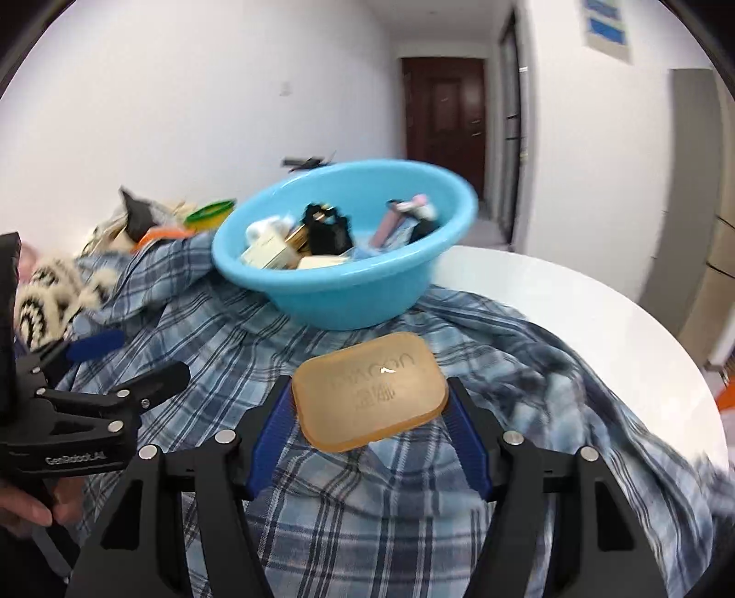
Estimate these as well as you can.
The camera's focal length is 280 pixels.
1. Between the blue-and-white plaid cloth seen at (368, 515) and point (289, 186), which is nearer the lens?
the blue-and-white plaid cloth seen at (368, 515)
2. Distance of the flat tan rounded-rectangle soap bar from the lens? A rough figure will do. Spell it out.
eleven centimetres
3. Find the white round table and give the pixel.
(574, 299)
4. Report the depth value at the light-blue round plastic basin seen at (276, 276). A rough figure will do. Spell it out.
twenty-one centimetres
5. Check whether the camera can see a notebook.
no
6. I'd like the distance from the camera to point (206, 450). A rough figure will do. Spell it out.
six centimetres
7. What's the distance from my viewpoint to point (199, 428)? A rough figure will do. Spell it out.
twenty-one centimetres
